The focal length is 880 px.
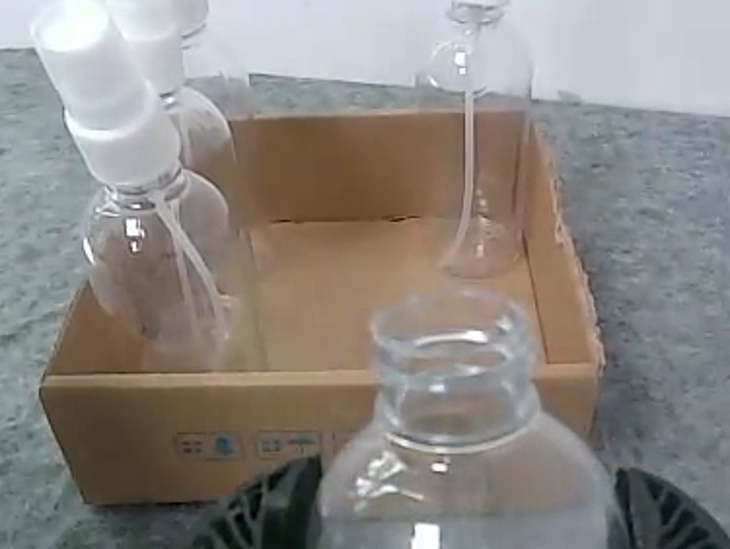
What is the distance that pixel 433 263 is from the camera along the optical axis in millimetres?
384

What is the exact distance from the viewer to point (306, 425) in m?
0.26

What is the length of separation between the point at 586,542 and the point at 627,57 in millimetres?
416

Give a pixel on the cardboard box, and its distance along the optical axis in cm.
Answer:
[320, 407], 25.1 cm

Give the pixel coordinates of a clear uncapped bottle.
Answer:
[456, 544]

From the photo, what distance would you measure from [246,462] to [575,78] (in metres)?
0.32

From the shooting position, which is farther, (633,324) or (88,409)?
(633,324)

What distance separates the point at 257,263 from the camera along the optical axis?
0.39 metres

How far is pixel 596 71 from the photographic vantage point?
48.6 cm

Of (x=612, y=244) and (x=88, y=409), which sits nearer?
(x=88, y=409)

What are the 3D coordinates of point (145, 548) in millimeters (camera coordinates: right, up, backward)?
(-68, -86, -281)

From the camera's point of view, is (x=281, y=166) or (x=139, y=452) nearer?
(x=139, y=452)

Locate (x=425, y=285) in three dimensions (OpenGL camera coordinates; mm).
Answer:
(26, -5, -373)

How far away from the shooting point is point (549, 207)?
1.119 feet

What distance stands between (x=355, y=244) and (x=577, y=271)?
128mm

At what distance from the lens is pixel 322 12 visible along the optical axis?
50.9cm

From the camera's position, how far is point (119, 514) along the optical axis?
0.29 m

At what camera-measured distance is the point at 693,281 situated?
36.9cm

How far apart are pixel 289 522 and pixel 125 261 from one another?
0.15 metres
